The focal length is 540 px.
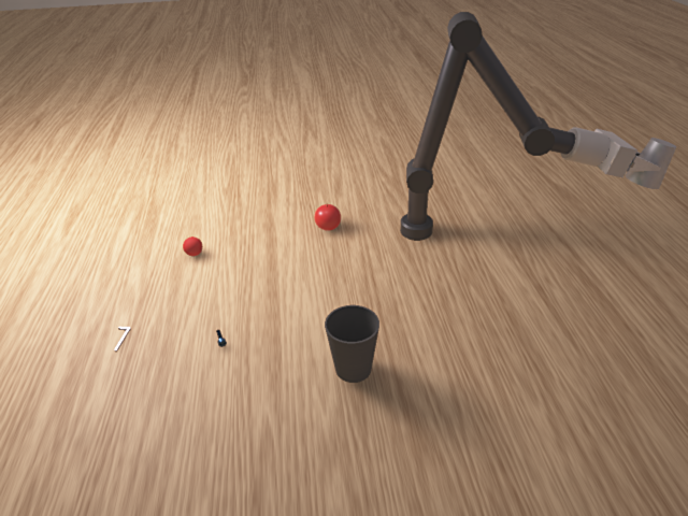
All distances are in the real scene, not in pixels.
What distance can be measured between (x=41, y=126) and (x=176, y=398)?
4.453 ft

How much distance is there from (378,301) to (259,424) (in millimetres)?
342

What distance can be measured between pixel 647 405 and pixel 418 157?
1.984 ft

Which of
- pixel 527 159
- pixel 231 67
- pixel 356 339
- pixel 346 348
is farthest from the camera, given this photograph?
pixel 231 67

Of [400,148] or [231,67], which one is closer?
[400,148]

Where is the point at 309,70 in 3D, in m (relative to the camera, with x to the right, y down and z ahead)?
(-0.141, -0.755, 2.190)

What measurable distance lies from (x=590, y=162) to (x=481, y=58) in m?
0.306

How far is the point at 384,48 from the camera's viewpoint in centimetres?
239.4

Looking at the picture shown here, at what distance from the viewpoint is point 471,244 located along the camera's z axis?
3.943 ft

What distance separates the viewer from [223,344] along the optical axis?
0.971 meters

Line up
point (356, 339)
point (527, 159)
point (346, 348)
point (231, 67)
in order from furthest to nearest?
point (231, 67)
point (527, 159)
point (356, 339)
point (346, 348)

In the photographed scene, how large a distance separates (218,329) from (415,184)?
494mm

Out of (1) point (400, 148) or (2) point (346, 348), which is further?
(1) point (400, 148)

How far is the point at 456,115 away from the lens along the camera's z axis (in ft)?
5.837

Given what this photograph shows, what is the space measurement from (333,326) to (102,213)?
776mm

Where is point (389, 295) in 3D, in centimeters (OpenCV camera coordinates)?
(9.0, 7.3, 107.4)

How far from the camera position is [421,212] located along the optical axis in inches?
46.84

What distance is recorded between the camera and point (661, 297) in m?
1.045

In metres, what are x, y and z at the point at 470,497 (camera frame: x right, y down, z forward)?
(0.171, 0.324, 0.736)

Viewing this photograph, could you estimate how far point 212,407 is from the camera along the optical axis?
0.868 metres

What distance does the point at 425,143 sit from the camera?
109.4 centimetres

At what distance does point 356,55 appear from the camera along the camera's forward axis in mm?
2332
